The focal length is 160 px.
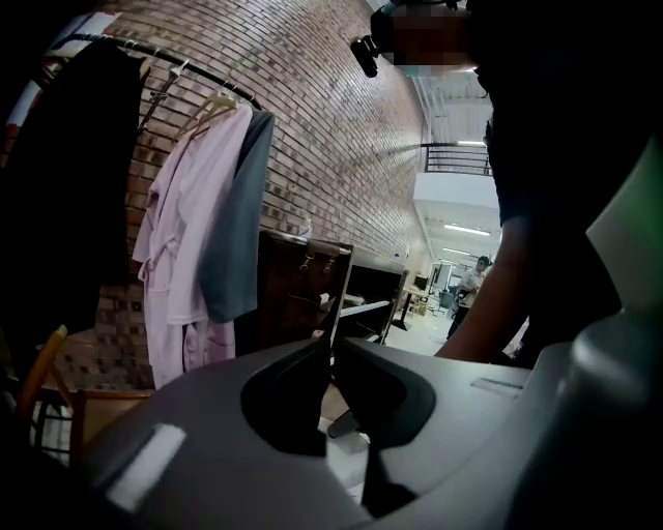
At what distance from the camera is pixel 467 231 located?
11.070 feet

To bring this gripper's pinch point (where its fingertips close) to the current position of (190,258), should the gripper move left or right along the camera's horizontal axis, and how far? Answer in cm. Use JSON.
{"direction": "left", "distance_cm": 26.6}

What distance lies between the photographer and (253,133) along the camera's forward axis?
27.8 cm

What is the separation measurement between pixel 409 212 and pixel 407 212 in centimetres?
16.7

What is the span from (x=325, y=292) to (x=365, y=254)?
25.0cm

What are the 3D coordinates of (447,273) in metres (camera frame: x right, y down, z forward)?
(3.792, 0.348, 4.426)

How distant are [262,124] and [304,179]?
648 mm

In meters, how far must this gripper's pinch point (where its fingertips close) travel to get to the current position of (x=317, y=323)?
0.498

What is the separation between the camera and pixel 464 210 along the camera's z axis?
2450 millimetres

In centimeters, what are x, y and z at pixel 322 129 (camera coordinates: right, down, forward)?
(-5.8, -92.5, 88.6)

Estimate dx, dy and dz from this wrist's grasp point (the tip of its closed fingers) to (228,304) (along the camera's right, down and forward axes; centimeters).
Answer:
(-22.2, 3.4, 17.7)

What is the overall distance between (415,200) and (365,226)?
2.048 meters

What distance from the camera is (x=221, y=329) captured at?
1.183 feet

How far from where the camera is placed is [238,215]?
28.3cm

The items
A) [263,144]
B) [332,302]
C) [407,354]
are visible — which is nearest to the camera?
[407,354]

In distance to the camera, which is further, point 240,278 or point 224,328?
point 224,328

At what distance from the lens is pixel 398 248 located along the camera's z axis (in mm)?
2724

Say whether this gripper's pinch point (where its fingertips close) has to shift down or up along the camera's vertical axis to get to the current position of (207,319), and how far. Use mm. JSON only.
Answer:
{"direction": "down", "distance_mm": 67}

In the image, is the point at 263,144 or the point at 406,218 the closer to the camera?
the point at 263,144

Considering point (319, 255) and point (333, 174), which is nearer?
point (319, 255)

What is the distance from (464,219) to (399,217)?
1.980 m

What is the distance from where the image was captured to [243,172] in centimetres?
27.1

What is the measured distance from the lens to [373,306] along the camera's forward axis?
963 mm

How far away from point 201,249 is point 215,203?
3.64 inches

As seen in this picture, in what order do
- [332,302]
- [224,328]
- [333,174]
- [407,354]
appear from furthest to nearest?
[333,174] → [332,302] → [224,328] → [407,354]

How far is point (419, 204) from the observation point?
116.87 inches

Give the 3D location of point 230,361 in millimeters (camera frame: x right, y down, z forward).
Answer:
(-52, 51, 64)
